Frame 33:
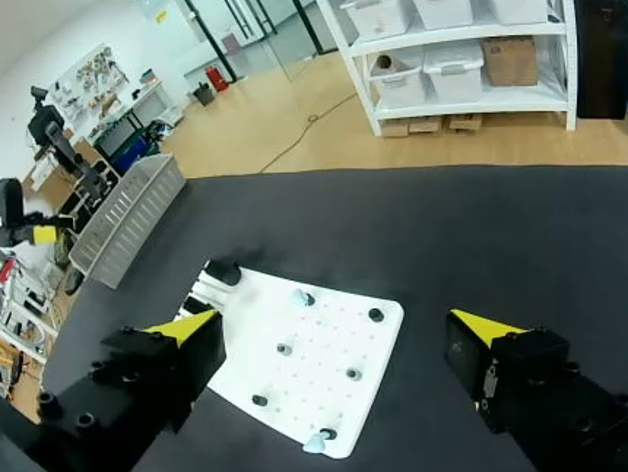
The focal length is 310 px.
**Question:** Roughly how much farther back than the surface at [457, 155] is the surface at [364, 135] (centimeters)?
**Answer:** 46.1 cm

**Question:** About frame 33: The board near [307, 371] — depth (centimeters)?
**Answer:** 27.9 cm

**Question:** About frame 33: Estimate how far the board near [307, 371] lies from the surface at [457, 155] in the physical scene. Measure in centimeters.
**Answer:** 142.4 cm

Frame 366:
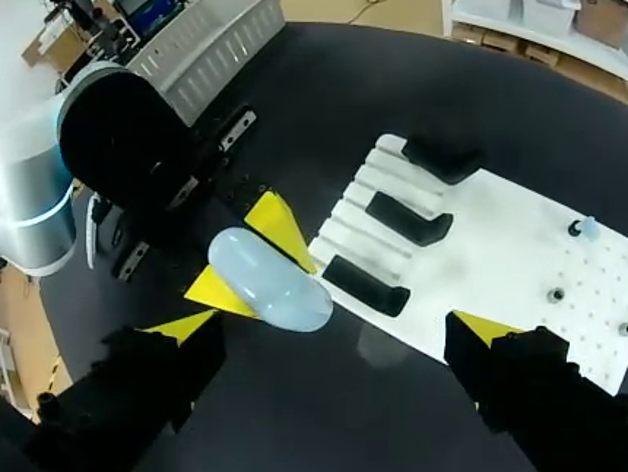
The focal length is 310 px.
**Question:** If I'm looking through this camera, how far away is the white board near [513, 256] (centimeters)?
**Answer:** 20.0 cm

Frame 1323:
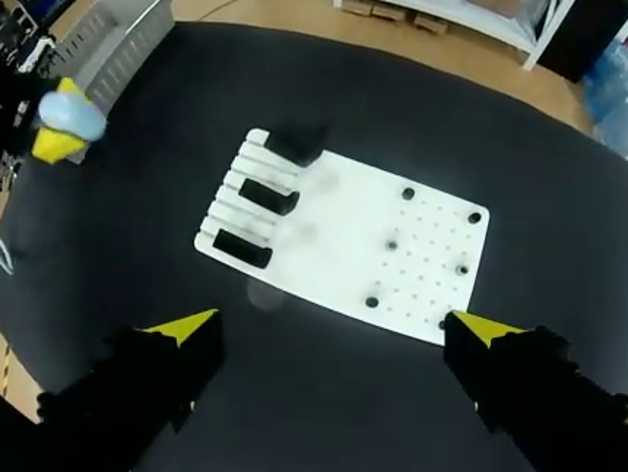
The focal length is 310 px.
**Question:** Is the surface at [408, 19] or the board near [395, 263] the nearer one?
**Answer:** the board near [395, 263]

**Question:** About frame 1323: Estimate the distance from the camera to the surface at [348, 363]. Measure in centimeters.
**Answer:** 29.0 cm

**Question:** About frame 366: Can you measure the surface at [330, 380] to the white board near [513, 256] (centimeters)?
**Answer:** 17.0 cm

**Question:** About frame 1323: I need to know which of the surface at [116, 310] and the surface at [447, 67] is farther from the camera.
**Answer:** the surface at [447, 67]

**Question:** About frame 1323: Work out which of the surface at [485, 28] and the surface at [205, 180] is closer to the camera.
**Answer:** the surface at [205, 180]

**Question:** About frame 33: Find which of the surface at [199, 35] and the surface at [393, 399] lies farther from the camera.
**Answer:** the surface at [199, 35]

